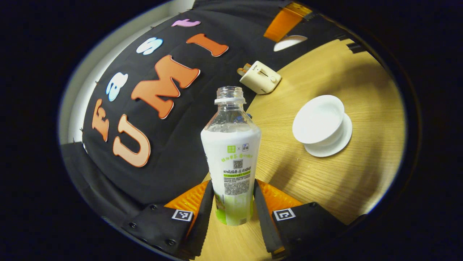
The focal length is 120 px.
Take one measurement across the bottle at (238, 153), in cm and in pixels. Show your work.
Physical size ≈ 4.8 cm
Endpoints: (207, 160), (258, 150)
Size in the image = √((258 - 207)² + (160 - 150)²) = 52 px
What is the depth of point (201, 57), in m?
0.514
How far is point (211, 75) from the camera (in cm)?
55.9
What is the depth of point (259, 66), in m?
0.417
